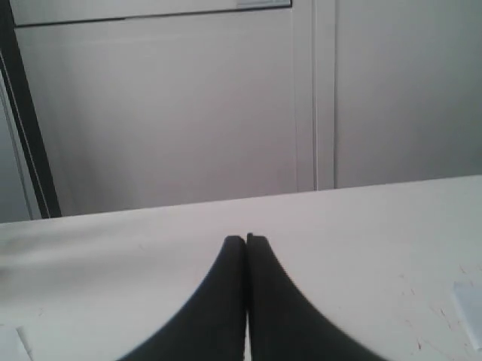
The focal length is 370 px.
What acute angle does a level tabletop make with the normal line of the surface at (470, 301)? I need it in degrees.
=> 88°
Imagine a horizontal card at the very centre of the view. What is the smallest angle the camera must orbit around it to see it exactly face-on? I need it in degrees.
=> 70°
